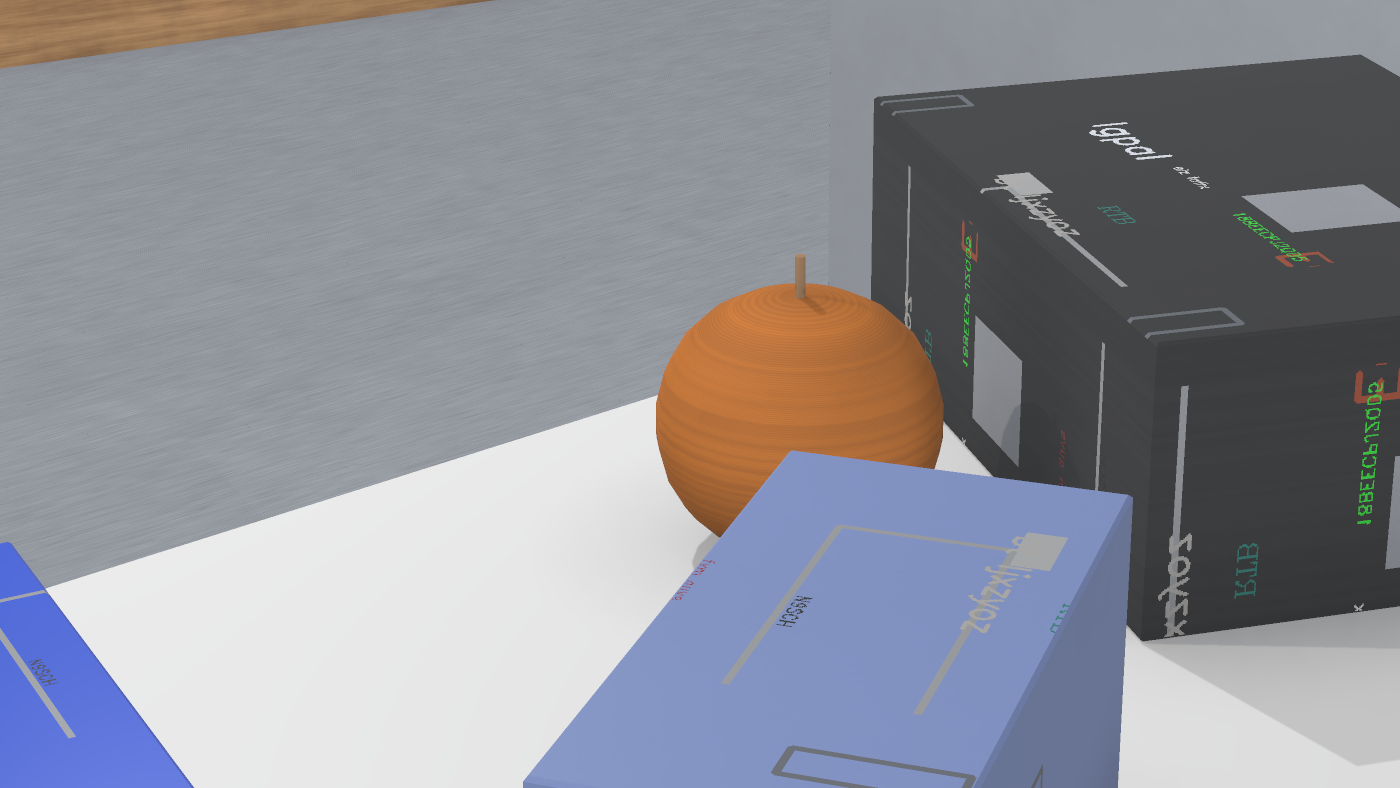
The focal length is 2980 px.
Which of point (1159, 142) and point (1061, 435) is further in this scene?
point (1159, 142)

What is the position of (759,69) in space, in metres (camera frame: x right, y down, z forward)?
(0.081, -0.439, 4.032)

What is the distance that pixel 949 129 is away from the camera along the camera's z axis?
0.787m

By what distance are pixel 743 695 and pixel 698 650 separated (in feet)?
0.058

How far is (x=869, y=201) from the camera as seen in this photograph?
178.7 cm

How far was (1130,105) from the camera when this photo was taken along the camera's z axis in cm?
80.6

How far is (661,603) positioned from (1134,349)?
125mm

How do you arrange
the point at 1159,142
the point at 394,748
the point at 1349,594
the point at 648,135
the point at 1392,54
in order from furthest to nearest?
the point at 648,135
the point at 1392,54
the point at 1159,142
the point at 1349,594
the point at 394,748

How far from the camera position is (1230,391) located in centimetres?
65.3

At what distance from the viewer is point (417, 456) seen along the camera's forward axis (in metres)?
2.827

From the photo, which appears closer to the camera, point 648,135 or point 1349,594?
point 1349,594

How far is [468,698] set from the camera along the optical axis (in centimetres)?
64.9

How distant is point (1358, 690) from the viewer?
650mm

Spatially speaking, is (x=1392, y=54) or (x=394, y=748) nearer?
(x=394, y=748)

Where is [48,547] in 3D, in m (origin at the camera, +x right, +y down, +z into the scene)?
(-0.579, 0.136, 2.646)

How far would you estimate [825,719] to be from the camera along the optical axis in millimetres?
483

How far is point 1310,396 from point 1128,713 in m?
0.083

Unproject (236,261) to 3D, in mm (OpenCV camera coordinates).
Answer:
(-520, -149, 3337)

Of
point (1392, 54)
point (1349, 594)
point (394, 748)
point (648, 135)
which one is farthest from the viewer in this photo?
point (648, 135)

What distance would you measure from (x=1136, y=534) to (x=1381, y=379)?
0.064 metres

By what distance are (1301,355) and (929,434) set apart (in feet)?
0.295

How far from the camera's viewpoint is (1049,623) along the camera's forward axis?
1.686ft

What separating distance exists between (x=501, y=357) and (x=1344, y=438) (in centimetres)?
242.2
